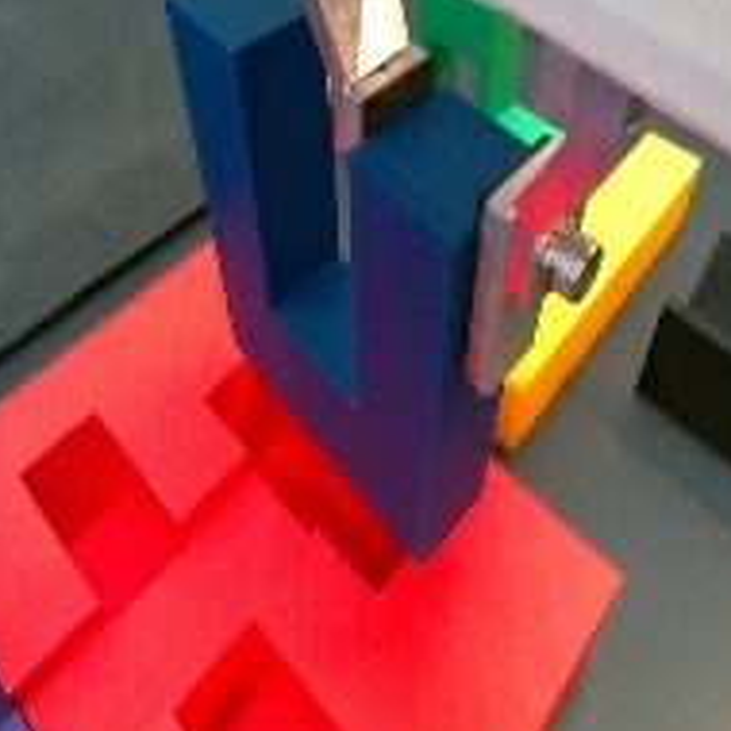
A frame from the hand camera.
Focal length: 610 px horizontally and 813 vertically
Operator: Based on this photo, what's the distance between the surface at (x=402, y=167) and the surface at (x=125, y=571)? Answer in inches.
Robot: 8.2
Operator: Tell which is farther away: the surface at (x=559, y=448) or the surface at (x=178, y=671).
Robot: surface at (x=559, y=448)
Operator: Along the viewing direction, how far away is the surface at (x=371, y=255)? Answer in inches.
Robot: 5.4
Operator: Is it the case that the surface at (x=336, y=575) lies farther from the camera than the surface at (x=125, y=571)?
Robot: no
Operator: Camera-wise, the surface at (x=402, y=167) or the surface at (x=113, y=652), which is closer?
Robot: surface at (x=402, y=167)
